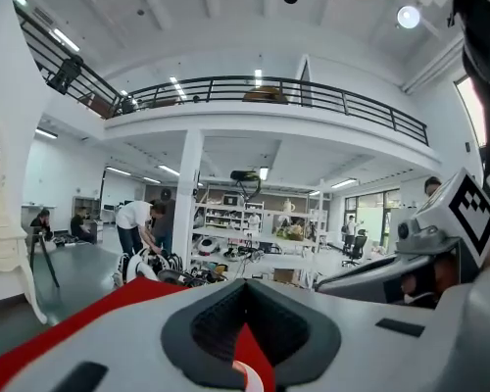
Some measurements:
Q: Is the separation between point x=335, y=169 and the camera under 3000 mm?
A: No.
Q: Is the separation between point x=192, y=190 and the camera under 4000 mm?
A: Yes.
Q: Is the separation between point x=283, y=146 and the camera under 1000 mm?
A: No.
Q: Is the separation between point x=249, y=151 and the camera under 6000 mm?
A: Yes.
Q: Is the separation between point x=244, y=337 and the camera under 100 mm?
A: No.
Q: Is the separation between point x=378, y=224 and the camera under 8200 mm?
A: Yes.
